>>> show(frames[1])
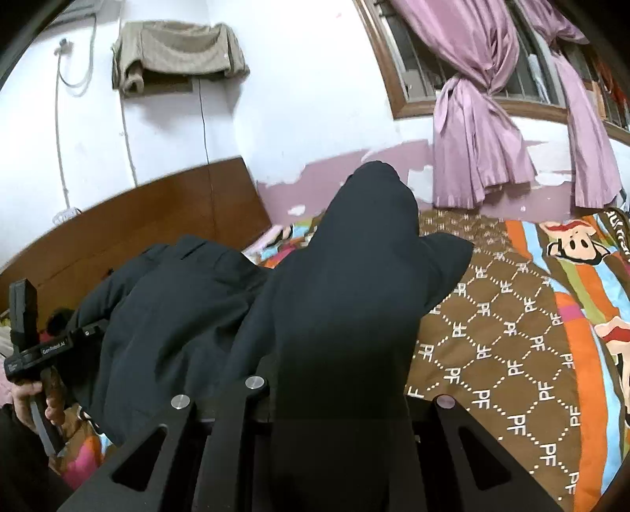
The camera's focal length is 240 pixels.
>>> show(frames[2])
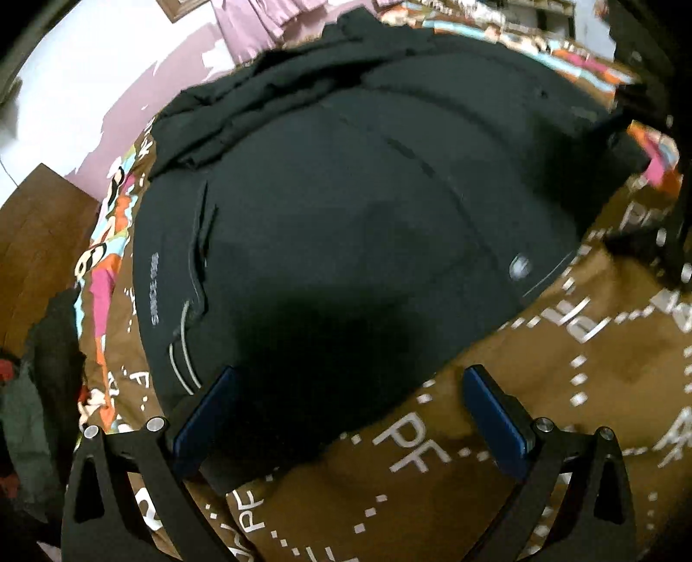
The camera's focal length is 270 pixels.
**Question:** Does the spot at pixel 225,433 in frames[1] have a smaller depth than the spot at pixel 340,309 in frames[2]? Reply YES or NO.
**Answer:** YES

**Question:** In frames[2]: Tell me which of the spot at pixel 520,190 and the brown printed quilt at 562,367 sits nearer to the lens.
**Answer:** the brown printed quilt at 562,367

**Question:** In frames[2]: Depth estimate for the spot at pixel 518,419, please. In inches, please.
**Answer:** 2.6 inches

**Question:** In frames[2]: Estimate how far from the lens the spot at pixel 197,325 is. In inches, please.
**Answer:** 5.1 inches

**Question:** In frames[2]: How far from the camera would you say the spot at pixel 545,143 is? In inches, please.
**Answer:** 4.6 inches

